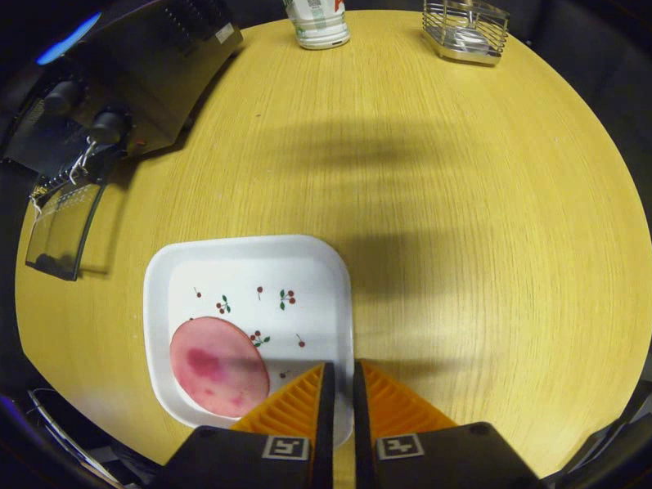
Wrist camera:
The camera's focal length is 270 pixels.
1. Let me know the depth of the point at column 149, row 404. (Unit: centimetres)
approximately 16.6 centimeters
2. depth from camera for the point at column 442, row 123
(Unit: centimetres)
approximately 17.8 centimeters
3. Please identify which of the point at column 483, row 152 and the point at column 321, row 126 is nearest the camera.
the point at column 483, row 152
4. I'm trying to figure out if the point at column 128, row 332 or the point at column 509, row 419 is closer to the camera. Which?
the point at column 509, row 419
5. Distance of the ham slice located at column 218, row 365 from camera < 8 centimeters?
no
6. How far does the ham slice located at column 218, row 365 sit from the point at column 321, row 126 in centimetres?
approximately 21.6 centimeters
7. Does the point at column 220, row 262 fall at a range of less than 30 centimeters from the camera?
yes
